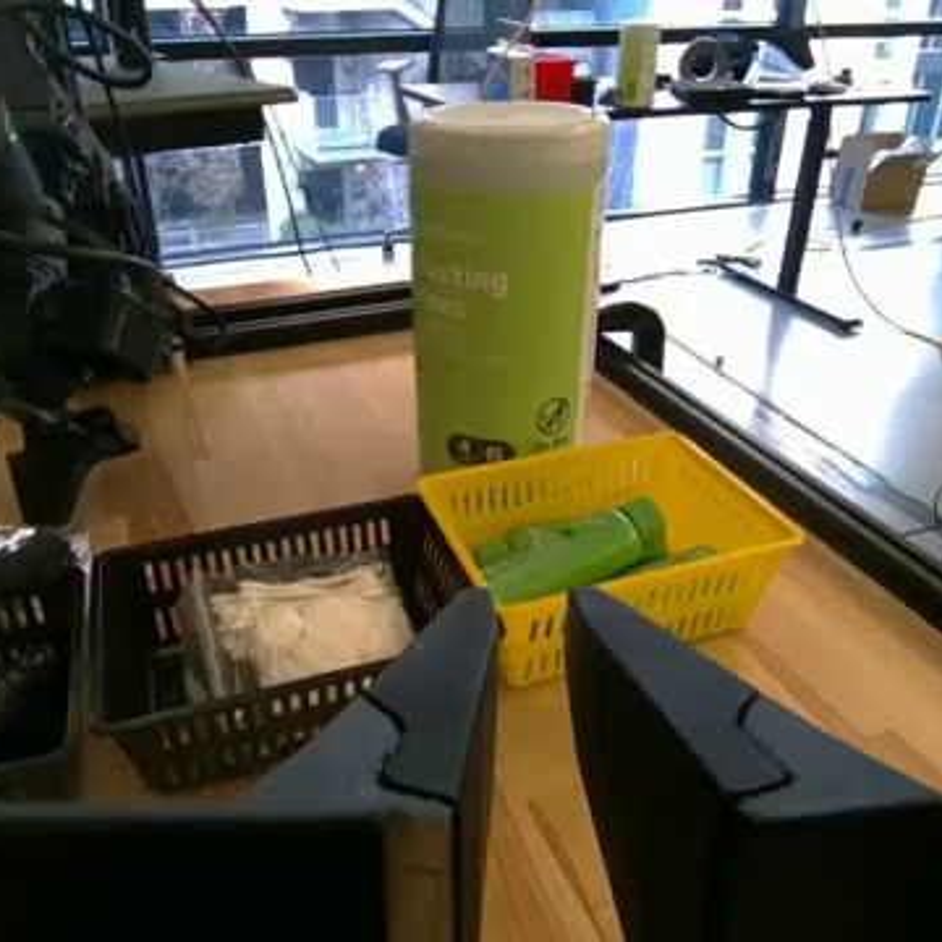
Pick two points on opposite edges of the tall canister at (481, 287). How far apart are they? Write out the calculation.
Real size ≈ 9.8 cm
Edge pixels: (414, 287), (595, 287)
Size in pixels = 595 - 414 = 181 px
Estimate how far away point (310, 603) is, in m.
0.377
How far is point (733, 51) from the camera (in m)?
2.875
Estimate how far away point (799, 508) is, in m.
0.492
